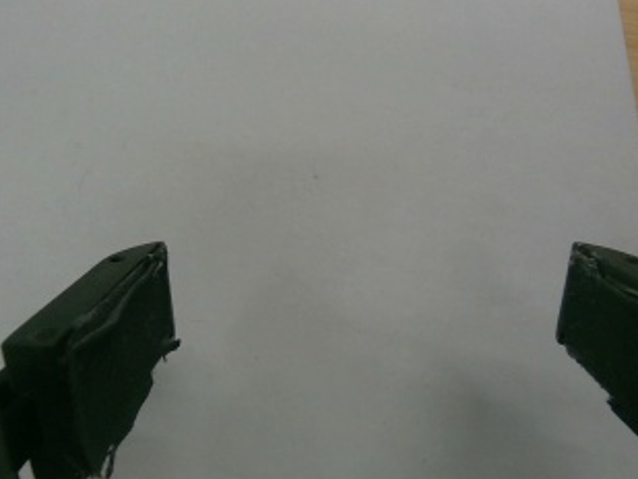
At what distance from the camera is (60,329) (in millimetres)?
63

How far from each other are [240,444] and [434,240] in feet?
0.278

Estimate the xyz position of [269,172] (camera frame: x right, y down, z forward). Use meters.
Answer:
(-0.017, -0.024, 0.158)

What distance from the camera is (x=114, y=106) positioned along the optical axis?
0.558ft

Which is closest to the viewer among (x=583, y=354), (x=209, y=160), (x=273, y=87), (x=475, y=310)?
(x=583, y=354)

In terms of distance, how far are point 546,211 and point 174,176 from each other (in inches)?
5.11

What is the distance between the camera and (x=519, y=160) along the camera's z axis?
0.167 m

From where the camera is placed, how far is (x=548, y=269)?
0.474 feet

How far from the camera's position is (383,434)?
117 millimetres

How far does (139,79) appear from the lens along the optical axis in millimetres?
178

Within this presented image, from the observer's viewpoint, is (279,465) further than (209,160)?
No

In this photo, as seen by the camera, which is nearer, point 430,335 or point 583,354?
point 583,354

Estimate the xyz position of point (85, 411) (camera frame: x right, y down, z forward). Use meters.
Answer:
(-0.033, 0.024, 0.064)

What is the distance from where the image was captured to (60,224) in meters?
0.144

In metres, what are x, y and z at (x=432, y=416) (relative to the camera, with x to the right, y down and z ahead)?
(0.031, 0.048, 0.120)

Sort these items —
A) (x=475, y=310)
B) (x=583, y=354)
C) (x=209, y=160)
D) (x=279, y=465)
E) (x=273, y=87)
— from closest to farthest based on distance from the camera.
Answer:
(x=583, y=354)
(x=279, y=465)
(x=475, y=310)
(x=209, y=160)
(x=273, y=87)

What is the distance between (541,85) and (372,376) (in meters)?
0.145

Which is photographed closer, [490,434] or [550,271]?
[490,434]

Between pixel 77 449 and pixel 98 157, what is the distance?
11.9 cm

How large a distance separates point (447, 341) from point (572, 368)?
37 millimetres

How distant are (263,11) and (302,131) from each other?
7.6 centimetres

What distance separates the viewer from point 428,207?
0.154 m

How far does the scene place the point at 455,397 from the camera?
12.3cm
